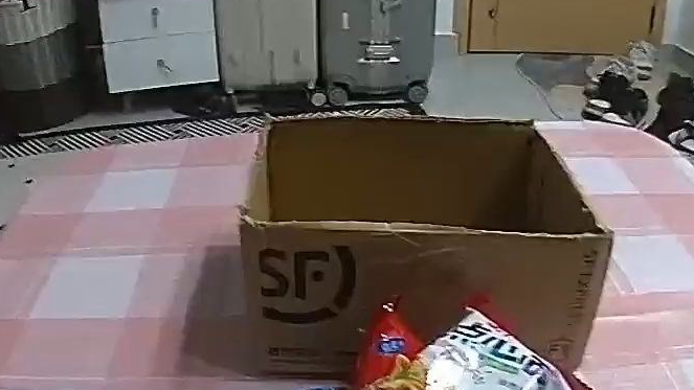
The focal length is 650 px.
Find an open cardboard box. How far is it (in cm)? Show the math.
Pixel: (424, 271)
Endpoints: (240, 244), (612, 240)
Span in the image = sqrt((612 - 240)**2 + (244 - 240)**2) = 372 px
Actual span ~ 19.9 cm
Distance from the camera = focal length * actual span / span in the image = 650 * 19.9 / 372 = 34.8 cm
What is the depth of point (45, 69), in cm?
173.8
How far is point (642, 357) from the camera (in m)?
0.40
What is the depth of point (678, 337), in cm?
41.8
